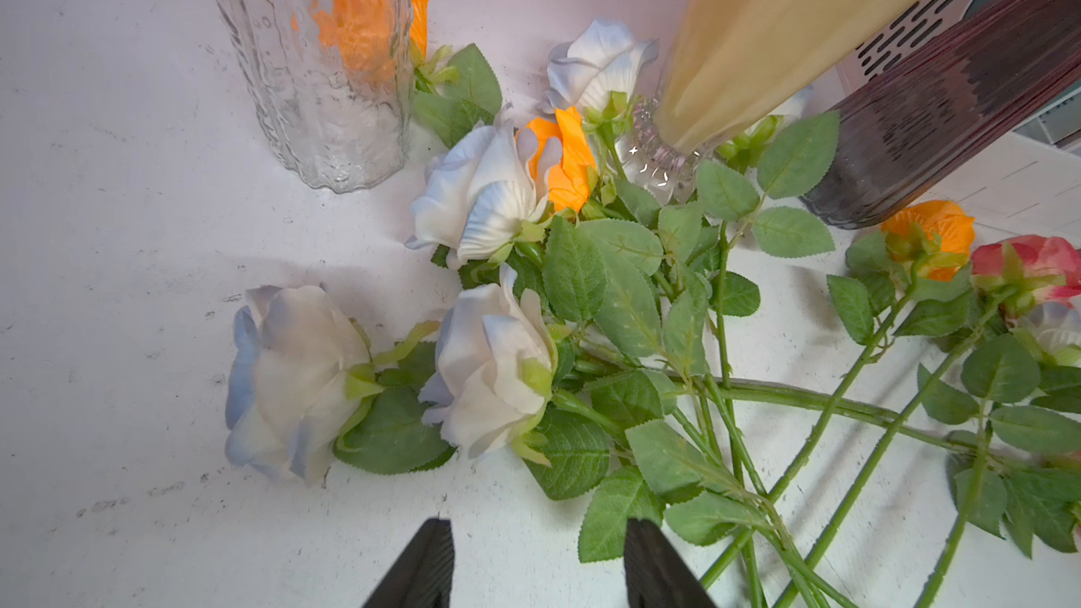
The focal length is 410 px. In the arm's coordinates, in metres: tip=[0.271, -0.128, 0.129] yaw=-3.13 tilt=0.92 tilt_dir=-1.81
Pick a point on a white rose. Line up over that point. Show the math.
White rose: pixel (289, 405)
Going straight down, the gripper lands at: (460, 523)
Error right in the image: about -0.073 m
Error up in the image: about 0.038 m
Image right, in the arm's axes = (cos(yaw), sin(yaw)) = (cos(-3.13), sin(-3.13)) = (-1.000, -0.012)
Image up, in the arm's axes = (-sin(yaw), cos(yaw)) = (0.012, -1.000)
Move = error right * image right + error up * image up = -0.073 * (-1.000, -0.012) + 0.038 * (0.012, -1.000) = (0.073, -0.037) m
New position = tip + move = (0.271, -0.128) + (0.073, -0.037) = (0.344, -0.165) m
Length of the move = sqrt(0.073^2 + (-0.037)^2) = 0.082 m
Lined up already (within 0.02 m)? 0.082 >= 0.02, so no
